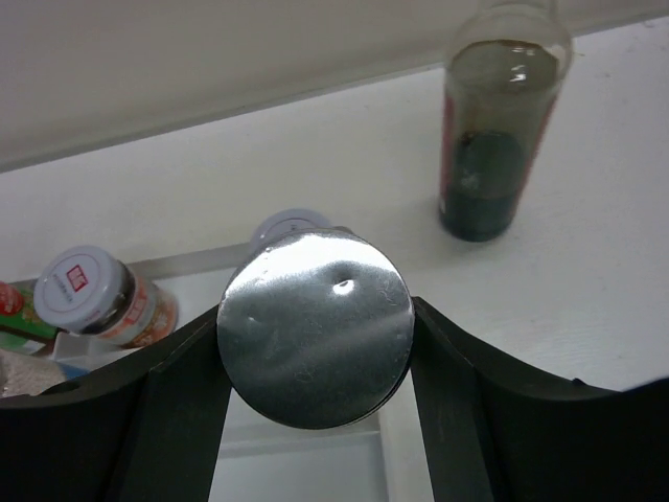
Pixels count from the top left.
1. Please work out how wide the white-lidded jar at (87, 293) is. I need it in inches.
around 2.2 in
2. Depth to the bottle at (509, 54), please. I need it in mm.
around 199 mm
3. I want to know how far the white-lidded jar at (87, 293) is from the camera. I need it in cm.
around 28.4 cm
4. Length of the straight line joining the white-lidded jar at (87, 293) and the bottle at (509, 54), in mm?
around 300 mm
